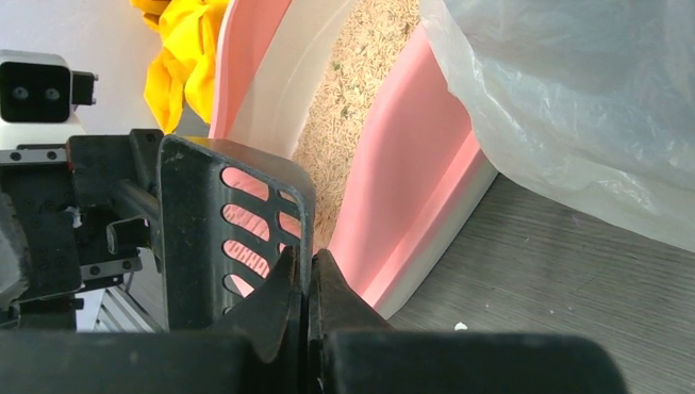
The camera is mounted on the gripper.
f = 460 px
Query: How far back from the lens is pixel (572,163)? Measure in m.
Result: 0.162 metres
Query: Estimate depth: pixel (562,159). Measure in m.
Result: 0.164 metres
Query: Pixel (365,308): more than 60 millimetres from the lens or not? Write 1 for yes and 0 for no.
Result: 1
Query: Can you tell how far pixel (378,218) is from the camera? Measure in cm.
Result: 28.8 centimetres
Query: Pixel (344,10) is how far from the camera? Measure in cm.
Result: 48.7 centimetres
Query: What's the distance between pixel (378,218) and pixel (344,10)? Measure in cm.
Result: 29.0 centimetres
